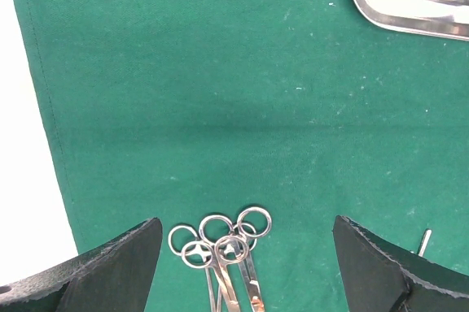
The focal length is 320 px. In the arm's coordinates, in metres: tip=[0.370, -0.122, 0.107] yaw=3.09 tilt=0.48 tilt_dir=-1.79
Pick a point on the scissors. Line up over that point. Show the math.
Scissors: at (247, 267)
Spot straight below the gripper: (242, 158)
Offset right in the picture ≈ 0.002 m
Offset up in the picture ≈ -0.097 m
Picture right, in the arm's axes = (cos(yaw), sin(yaw)) = (cos(3.09), sin(3.09)) = (-0.999, 0.052)
Picture up, in the arm's axes = (-sin(yaw), cos(yaw)) = (-0.052, -0.999)
Move = offset right * picture right + offset up * picture up = 0.002 * (-0.999, 0.052) + (-0.097) * (-0.052, -0.999) = (0.003, 0.097) m
New position = tip + move = (0.370, -0.122) + (0.003, 0.097) = (0.373, -0.025) m
Length of the move = sqrt(0.003^2 + 0.097^2) = 0.097 m
Lined up before moving (within 0.02 m)? 0.097 >= 0.02, so no
